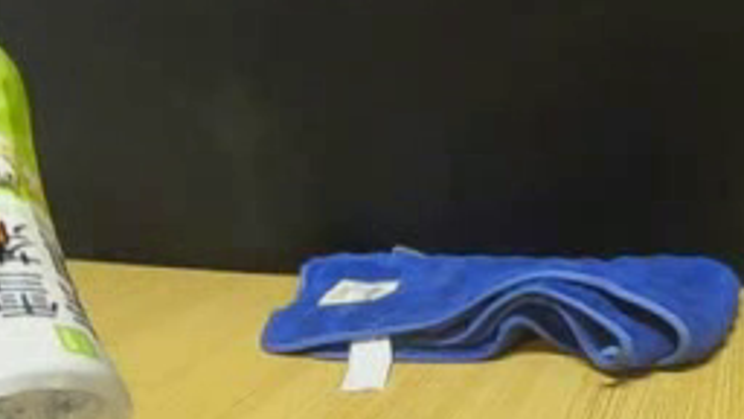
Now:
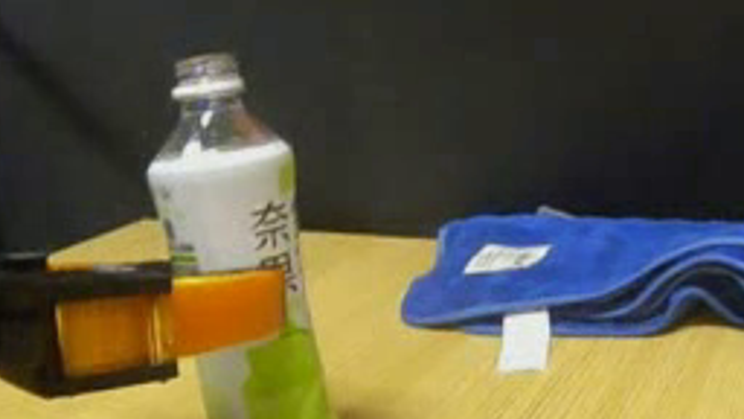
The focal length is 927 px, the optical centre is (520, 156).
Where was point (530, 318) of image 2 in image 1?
[374, 345]
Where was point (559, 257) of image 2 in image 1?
[406, 291]
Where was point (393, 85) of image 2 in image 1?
[258, 132]
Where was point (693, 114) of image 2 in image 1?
[527, 159]
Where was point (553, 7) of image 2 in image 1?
[399, 60]
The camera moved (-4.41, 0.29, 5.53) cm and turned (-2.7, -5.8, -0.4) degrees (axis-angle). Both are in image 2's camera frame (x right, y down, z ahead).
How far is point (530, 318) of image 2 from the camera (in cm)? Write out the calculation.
Match in image 1: (374, 345)
Lens distortion: too large to triangulate
Depth by eye ≈ 56.5 cm
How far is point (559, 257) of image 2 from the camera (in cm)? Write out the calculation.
Match in image 1: (406, 291)
Lens distortion: too large to triangulate
Depth by eye ≈ 63.1 cm
